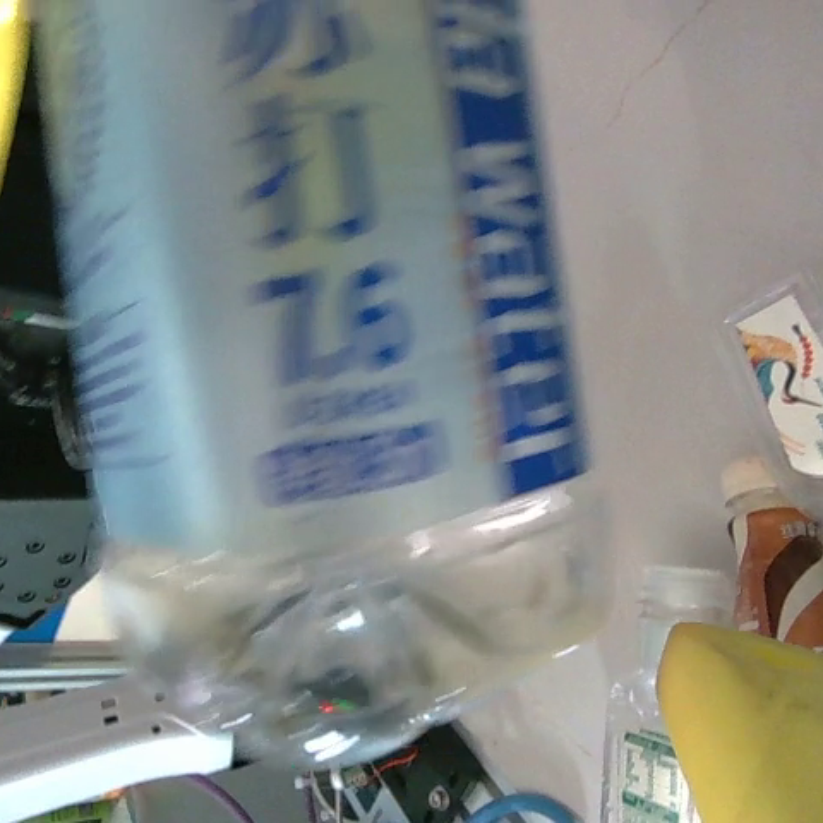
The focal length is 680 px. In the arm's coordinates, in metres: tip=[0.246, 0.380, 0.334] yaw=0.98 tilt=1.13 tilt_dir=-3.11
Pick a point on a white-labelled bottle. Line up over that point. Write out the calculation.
White-labelled bottle: pixel (645, 789)
Where the gripper would land: right of the image
Error right in the image ≈ -0.094 m
Error up in the image ≈ -0.054 m
Image right, in the arm's axes = (cos(yaw), sin(yaw)) = (cos(0.98), sin(0.98)) = (0.557, 0.830)
Image up, in the arm's axes = (-sin(yaw), cos(yaw)) = (-0.830, 0.557)
Move = error right × image right + error up × image up = -0.094 × (0.557, 0.830) + (-0.054) × (-0.830, 0.557) = (-0.008, -0.108) m
New position = tip + move = (0.246, 0.380) + (-0.008, -0.108) = (0.238, 0.272) m
Length of the move = √((-0.008)² + (-0.108)²) = 0.108 m
Lined up before the move (within 0.02 m)? 0.108 ≥ 0.02, so no
